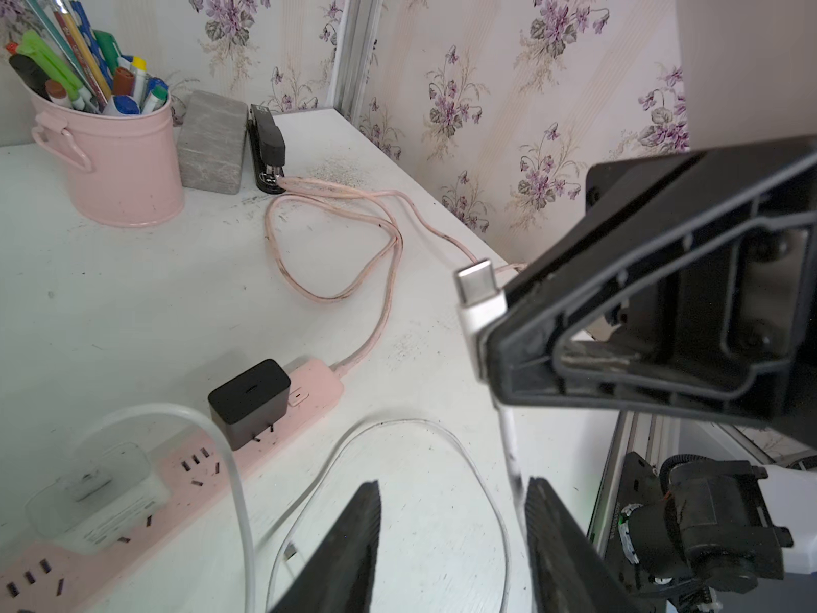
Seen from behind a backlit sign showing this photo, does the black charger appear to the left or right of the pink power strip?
Left
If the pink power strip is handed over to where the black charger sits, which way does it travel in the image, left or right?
Right
